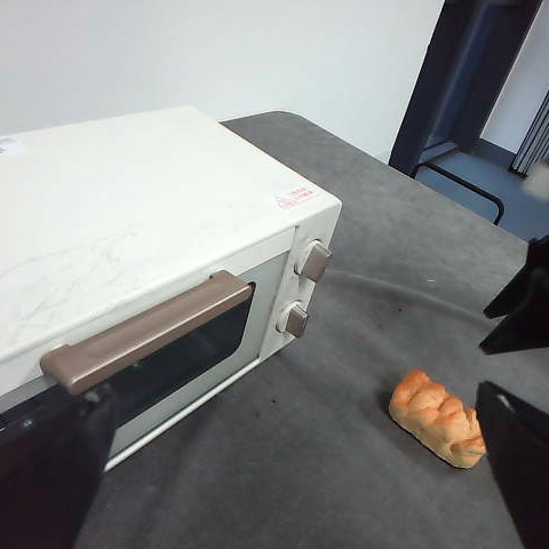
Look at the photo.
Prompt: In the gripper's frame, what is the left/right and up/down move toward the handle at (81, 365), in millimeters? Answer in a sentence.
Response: In the gripper frame, pointing the fingers straight at the handle at (81, 365) calls for a shift of 115 millimeters to the left and 69 millimeters down.

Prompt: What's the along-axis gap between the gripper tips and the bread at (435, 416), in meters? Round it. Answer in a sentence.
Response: To be level with the bread at (435, 416), the gripper must still advance 0.33 meters.

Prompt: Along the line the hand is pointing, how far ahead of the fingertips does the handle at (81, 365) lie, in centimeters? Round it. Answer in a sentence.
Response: The forward distance from the fingertips along the gripper's axis to the handle at (81, 365) is 13 centimeters.

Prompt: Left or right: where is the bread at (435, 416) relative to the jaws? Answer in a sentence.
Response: The bread at (435, 416) lies to the gripper's right.

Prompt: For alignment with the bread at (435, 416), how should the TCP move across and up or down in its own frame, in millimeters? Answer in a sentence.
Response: To center the bread at (435, 416) on the tool axis, the gripper moves 135 millimeters to the right and 242 millimeters down.

